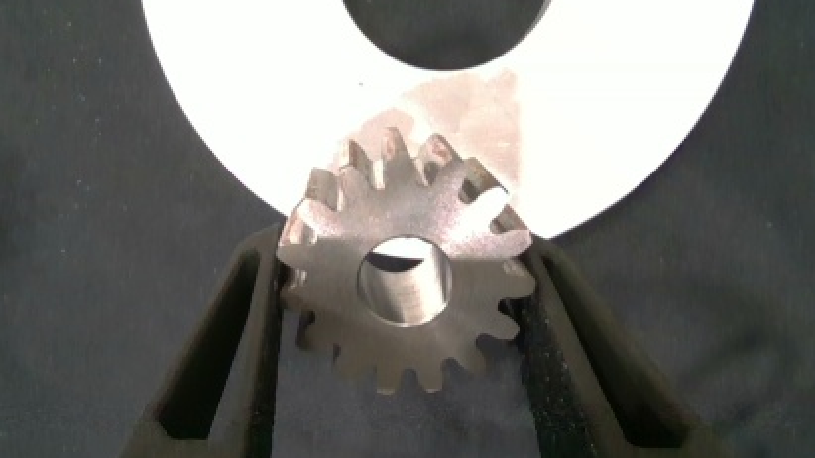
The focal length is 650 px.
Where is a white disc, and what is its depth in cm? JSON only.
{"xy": [572, 112], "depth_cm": 15.0}
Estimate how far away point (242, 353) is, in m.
0.090
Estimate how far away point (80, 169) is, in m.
0.158
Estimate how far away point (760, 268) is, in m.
0.164
